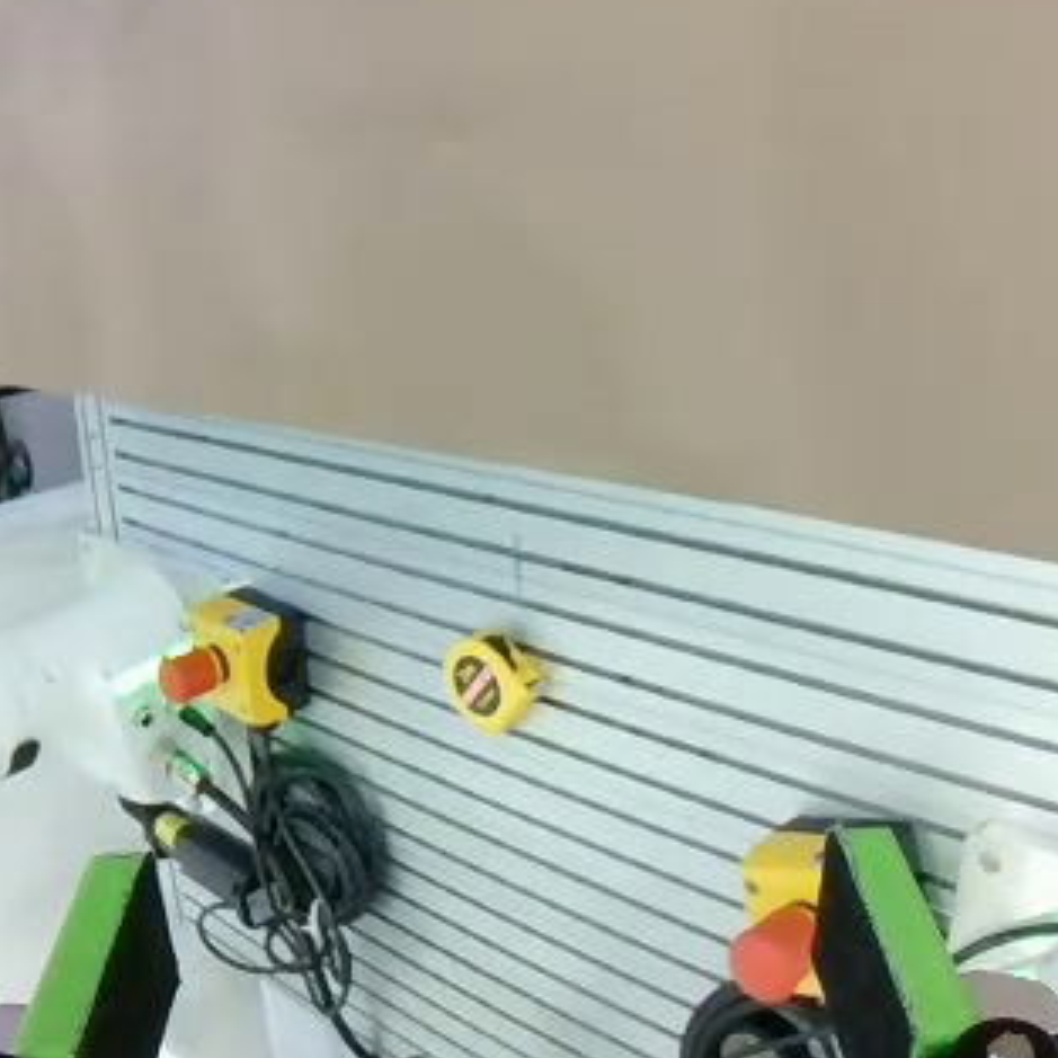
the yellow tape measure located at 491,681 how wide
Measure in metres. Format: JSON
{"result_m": 0.061}

